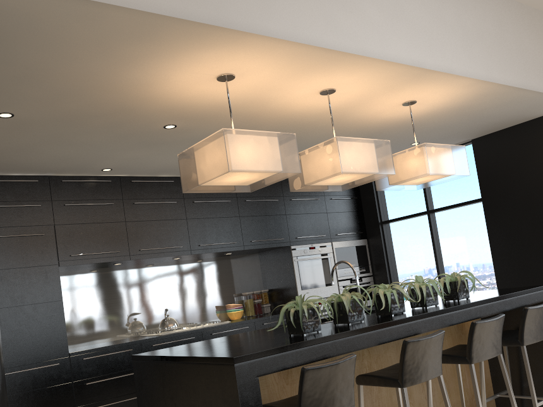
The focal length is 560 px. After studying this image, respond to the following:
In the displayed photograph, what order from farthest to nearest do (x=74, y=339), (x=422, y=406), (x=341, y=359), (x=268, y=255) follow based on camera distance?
(x=268, y=255) > (x=74, y=339) > (x=422, y=406) > (x=341, y=359)

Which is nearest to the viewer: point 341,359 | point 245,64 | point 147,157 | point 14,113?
point 341,359

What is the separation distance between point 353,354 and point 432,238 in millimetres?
4517

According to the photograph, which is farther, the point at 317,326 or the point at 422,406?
the point at 422,406

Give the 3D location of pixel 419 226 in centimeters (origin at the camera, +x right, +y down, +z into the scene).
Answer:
(194, 31, 731)

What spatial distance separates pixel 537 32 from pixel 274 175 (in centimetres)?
316

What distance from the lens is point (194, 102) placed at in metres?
4.00

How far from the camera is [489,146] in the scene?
6435mm

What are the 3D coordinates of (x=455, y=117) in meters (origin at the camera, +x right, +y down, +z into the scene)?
(1.78, -0.83, 5.50)

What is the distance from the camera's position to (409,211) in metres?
7.44

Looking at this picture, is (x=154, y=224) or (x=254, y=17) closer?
(x=254, y=17)

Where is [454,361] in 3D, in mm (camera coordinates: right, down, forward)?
(1233, 1064, 3705)

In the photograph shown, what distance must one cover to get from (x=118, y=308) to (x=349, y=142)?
3.62 m

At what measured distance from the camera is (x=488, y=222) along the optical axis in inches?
254

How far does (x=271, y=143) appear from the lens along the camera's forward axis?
339cm

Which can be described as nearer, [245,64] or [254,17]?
[254,17]

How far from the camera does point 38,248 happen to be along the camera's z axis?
16.8 feet

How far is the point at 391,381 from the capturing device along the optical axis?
3.24m

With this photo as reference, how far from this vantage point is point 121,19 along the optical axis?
2.74 metres

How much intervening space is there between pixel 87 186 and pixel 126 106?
6.31 ft

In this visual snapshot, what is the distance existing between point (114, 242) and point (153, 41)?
3.02 metres

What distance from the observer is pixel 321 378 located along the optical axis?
273 cm

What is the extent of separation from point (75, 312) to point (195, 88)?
3.29 m
